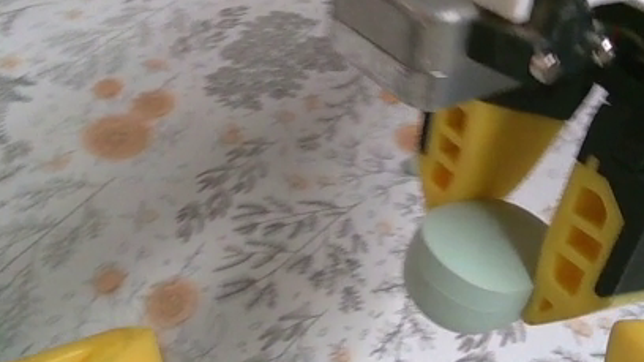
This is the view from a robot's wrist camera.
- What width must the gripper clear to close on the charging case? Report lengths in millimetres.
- Looks like 40 millimeters.
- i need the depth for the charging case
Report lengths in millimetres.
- Roughly 186 millimeters from the viewpoint.
